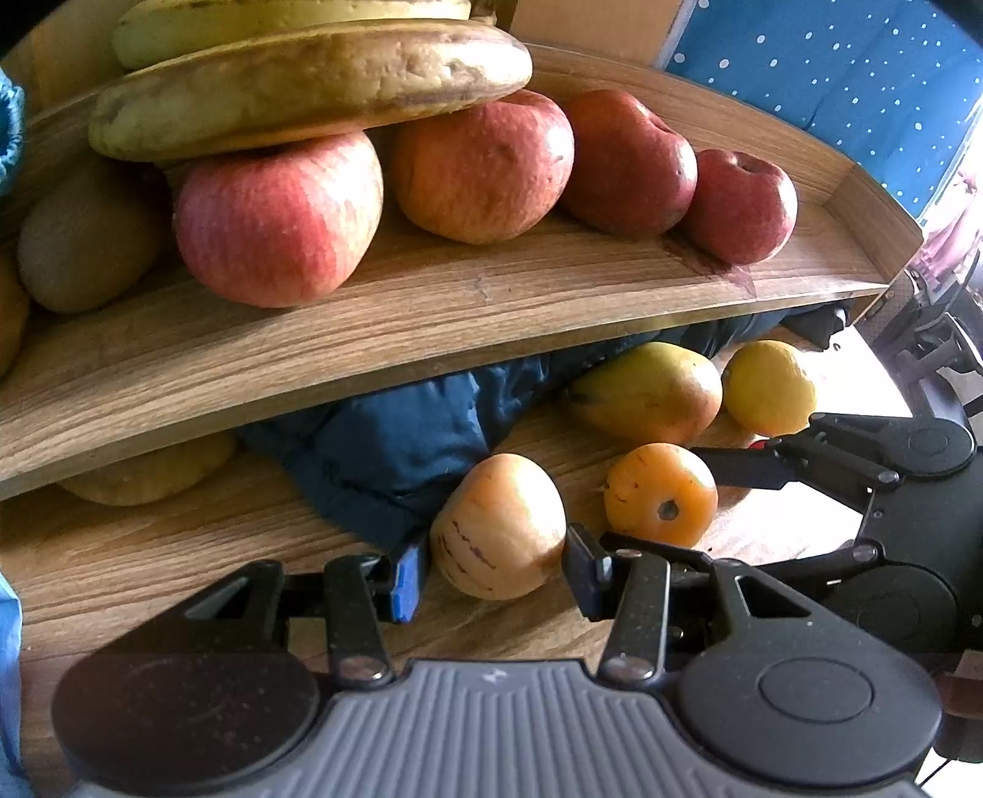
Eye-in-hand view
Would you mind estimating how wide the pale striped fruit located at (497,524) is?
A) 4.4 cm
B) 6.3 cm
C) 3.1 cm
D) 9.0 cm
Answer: A)
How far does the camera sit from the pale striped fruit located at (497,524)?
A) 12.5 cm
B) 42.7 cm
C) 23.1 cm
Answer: A)
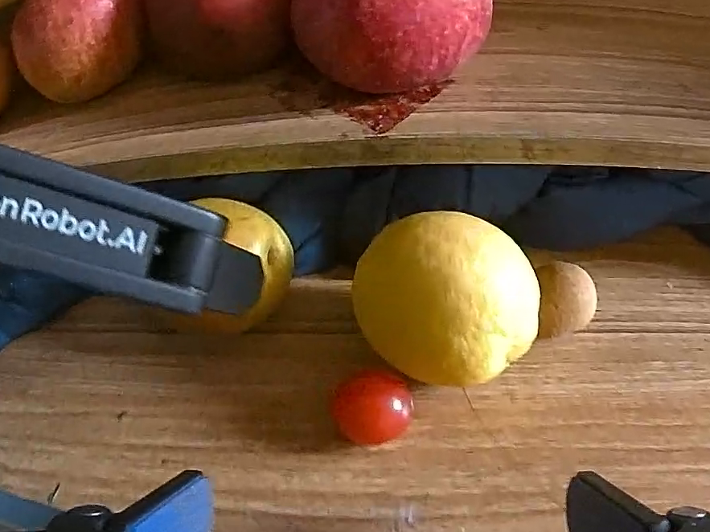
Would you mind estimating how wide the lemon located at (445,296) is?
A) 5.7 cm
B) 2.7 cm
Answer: A)
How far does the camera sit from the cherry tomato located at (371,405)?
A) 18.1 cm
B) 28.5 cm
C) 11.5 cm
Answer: A)
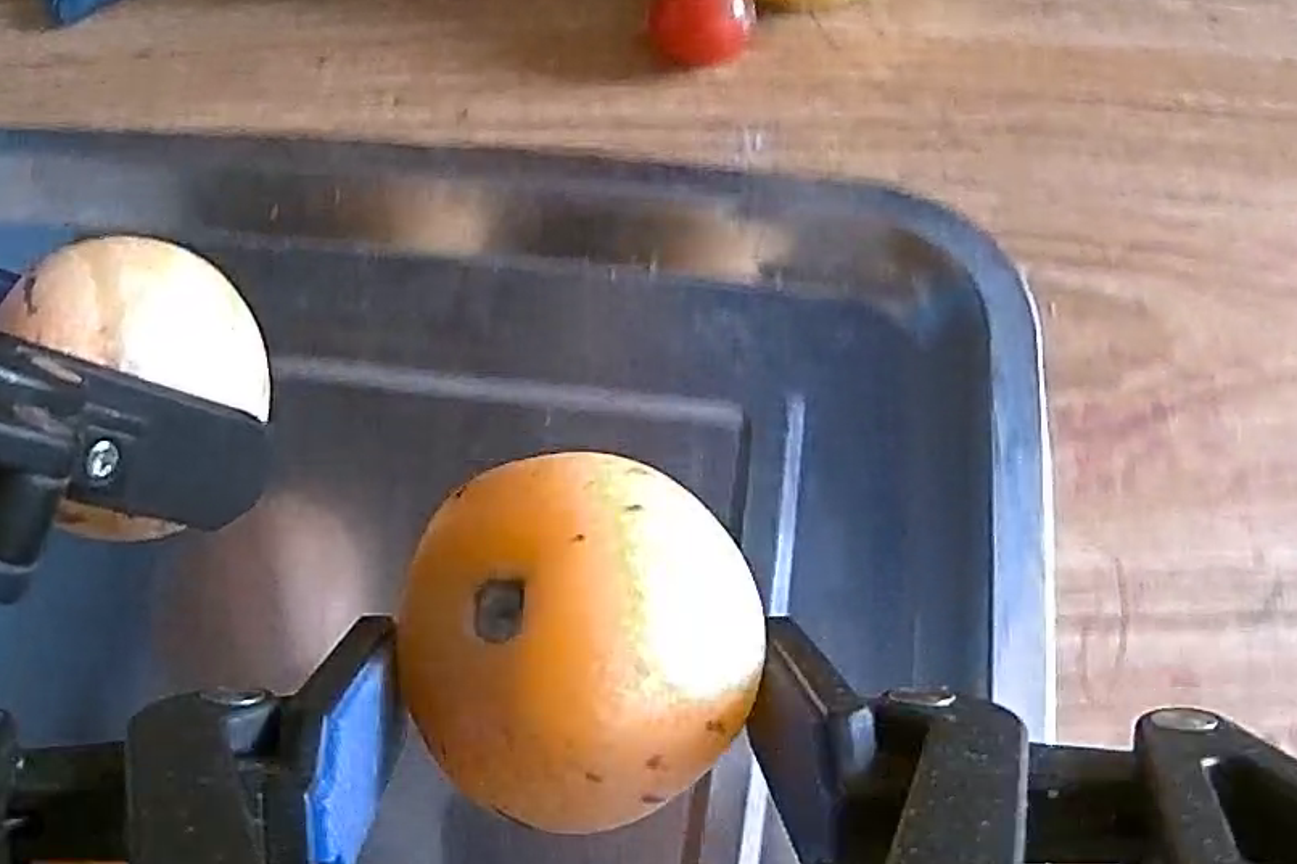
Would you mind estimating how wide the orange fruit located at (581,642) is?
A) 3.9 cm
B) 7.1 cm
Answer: A)
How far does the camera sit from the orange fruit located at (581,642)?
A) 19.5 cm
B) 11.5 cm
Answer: B)
